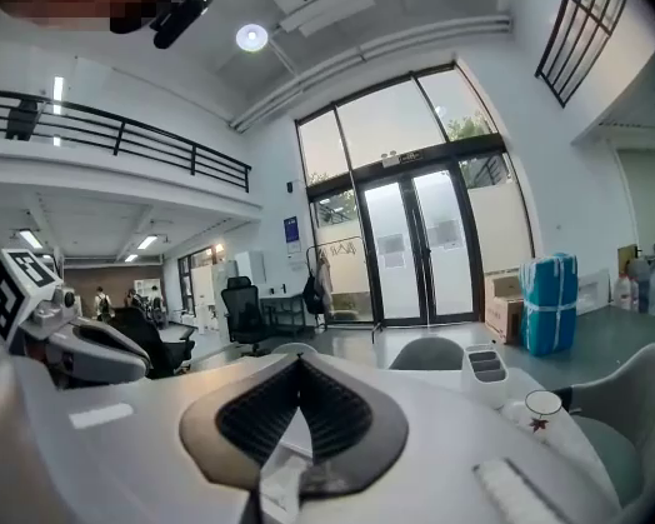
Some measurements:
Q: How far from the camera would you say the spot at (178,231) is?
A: 151.3 inches.
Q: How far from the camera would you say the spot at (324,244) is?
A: 129.0 inches.
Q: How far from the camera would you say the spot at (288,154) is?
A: 129.8 inches.
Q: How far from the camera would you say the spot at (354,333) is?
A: 116.7 inches.
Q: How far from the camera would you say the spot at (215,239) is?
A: 170.2 inches.
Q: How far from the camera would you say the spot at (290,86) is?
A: 108.5 inches.
